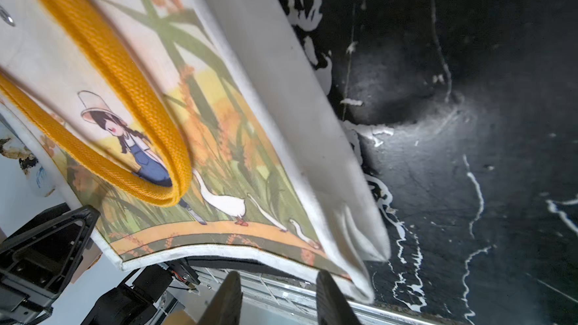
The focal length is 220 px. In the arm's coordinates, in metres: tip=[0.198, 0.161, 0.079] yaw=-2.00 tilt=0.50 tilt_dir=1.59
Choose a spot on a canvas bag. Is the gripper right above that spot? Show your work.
Canvas bag: pixel (300, 232)
Where the gripper would land: (310, 215)
Gap right in the image ~ -0.005 m
Gap up in the image ~ -0.027 m
Image right, in the arm's axes = (cos(yaw), sin(yaw)) = (cos(-2.00), sin(-2.00)) = (-0.416, -0.909)
Image up, in the arm's axes = (-sin(yaw), cos(yaw)) = (0.909, -0.416)
Move = gap right * image right + gap up * image up = -0.005 * (-0.416, -0.909) + (-0.027) * (0.909, -0.416) = (-0.022, 0.016) m
Goal = tip + move = (0.198, 0.161) + (-0.022, 0.016) = (0.176, 0.177) m
Distance to move = sqrt((-0.022)**2 + 0.016**2) = 0.027 m
Lined up (within 0.02 m)? 0.027 >= 0.02, so no
